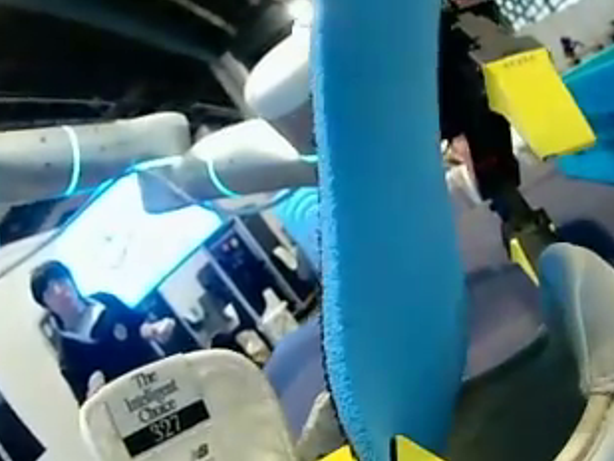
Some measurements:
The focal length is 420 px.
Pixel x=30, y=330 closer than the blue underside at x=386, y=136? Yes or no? No.
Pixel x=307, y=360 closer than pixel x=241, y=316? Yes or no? Yes.
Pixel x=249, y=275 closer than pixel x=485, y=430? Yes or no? No.
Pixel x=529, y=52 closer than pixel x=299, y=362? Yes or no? Yes.
